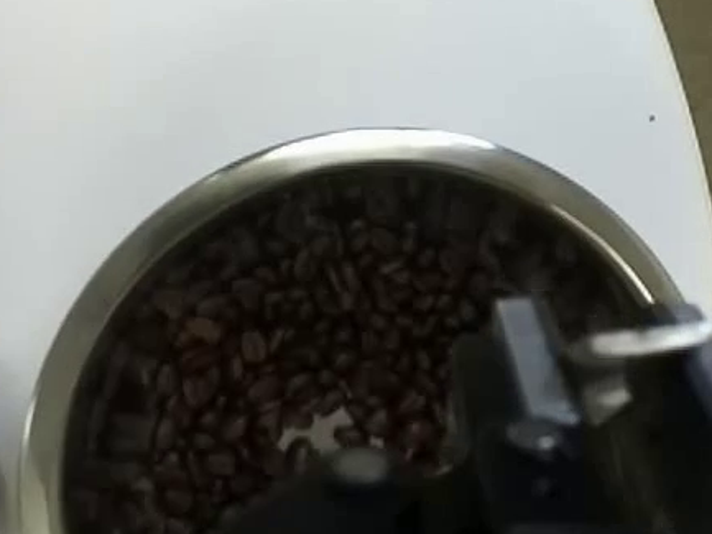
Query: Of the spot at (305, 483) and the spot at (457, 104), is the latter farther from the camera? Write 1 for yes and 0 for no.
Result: 1
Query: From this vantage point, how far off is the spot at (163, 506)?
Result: approximately 37.2 centimetres
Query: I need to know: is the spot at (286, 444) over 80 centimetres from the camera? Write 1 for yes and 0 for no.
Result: 0
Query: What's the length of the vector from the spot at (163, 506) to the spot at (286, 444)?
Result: approximately 4.3 centimetres
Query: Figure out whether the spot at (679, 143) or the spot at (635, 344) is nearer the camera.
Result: the spot at (635, 344)
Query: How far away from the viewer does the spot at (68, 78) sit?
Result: approximately 38.3 centimetres
